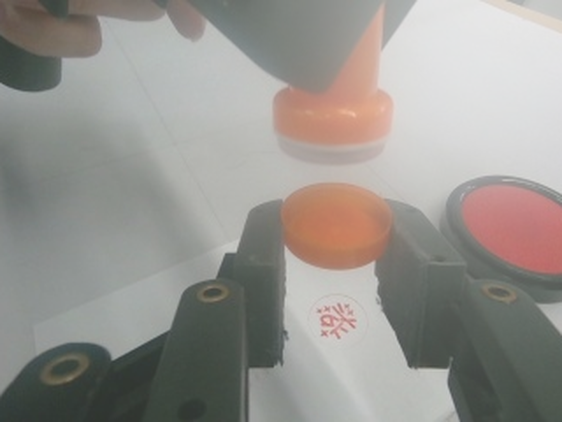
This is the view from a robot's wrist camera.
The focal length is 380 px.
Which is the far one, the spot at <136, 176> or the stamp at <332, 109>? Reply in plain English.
Of the two, the spot at <136, 176> and the stamp at <332, 109>, the farther is the spot at <136, 176>.

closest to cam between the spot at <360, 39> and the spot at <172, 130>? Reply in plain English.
When the spot at <360, 39> and the spot at <172, 130> are compared by distance to the camera, the closer is the spot at <360, 39>.

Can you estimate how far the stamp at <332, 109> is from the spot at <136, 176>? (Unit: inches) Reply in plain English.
Straight-line distance, the spot at <136, 176> to the stamp at <332, 109>: 6.6 inches.

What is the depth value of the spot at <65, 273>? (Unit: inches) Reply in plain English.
The spot at <65, 273> is at a depth of 6.7 inches.

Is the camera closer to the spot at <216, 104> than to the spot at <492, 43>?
yes

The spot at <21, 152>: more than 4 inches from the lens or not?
yes

